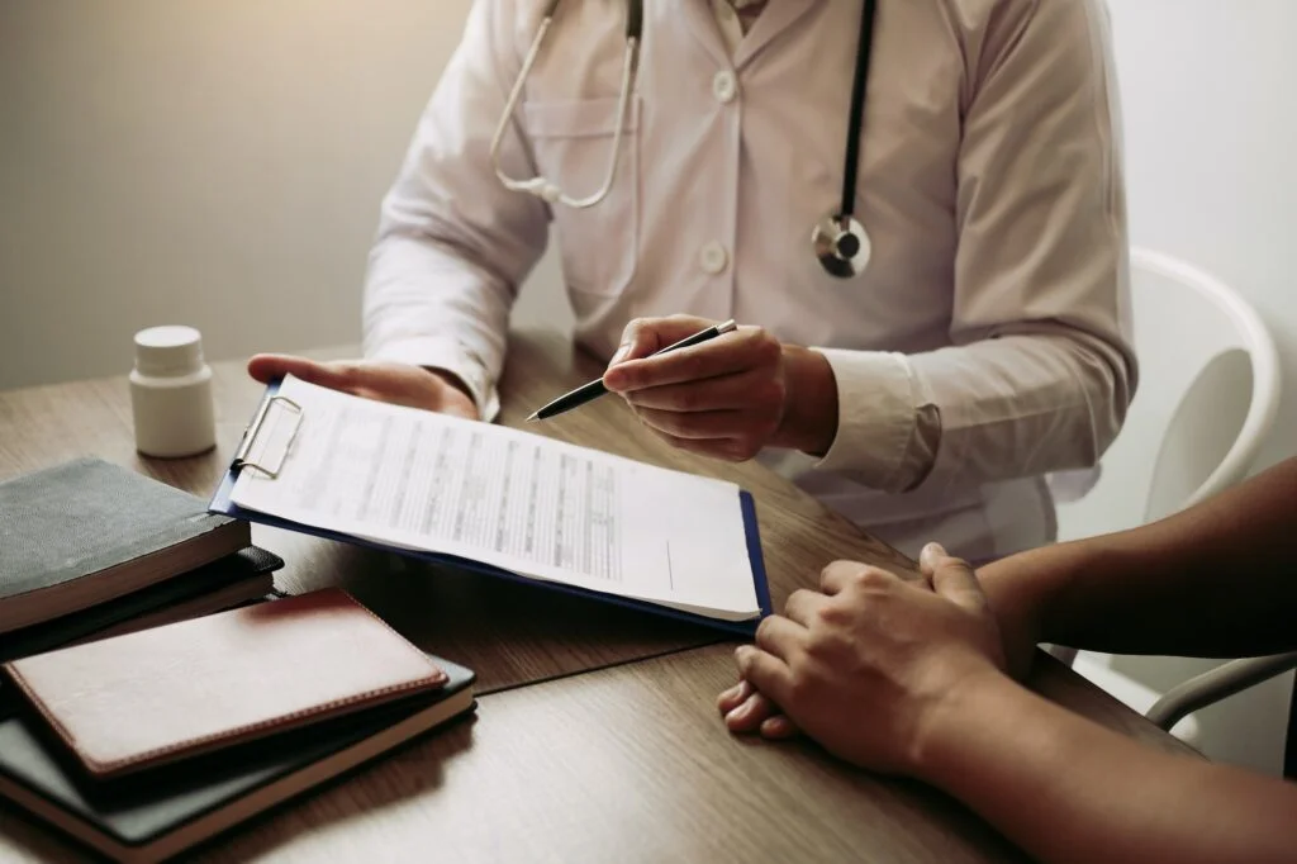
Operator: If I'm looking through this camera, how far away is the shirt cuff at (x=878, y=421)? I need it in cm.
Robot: 117.9cm
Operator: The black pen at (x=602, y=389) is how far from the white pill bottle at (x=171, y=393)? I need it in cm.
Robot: 26.9cm
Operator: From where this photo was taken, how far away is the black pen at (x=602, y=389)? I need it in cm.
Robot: 109.7cm
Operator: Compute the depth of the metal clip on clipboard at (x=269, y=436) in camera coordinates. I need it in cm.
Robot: 104.1cm
